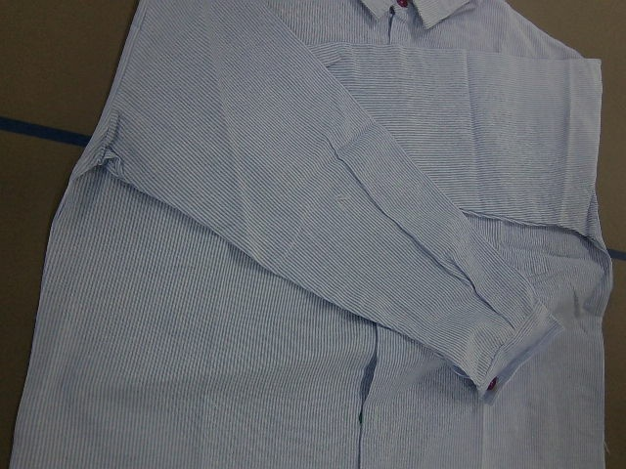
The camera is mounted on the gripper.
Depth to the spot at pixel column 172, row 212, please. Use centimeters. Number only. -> 37.0
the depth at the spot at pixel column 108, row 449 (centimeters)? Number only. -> 32.8
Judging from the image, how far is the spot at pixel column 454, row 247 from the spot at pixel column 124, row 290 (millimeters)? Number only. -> 296
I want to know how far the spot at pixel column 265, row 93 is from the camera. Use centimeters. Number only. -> 40.9
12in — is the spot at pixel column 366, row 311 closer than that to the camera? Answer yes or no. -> no
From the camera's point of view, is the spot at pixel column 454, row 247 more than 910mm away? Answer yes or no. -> no
